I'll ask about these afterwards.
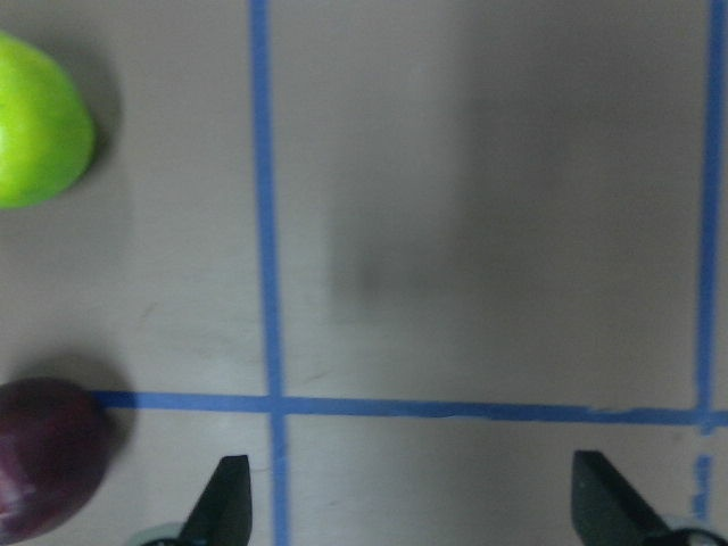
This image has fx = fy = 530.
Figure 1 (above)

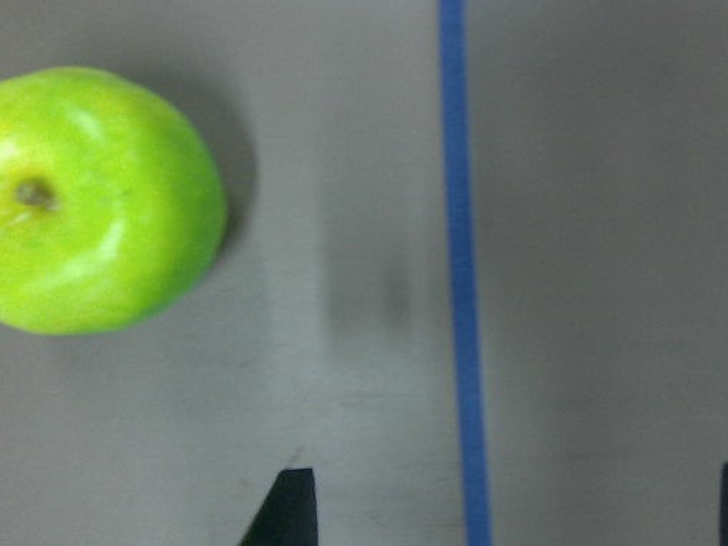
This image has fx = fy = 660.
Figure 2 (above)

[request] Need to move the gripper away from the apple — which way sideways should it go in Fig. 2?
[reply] right
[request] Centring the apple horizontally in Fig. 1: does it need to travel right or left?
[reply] right
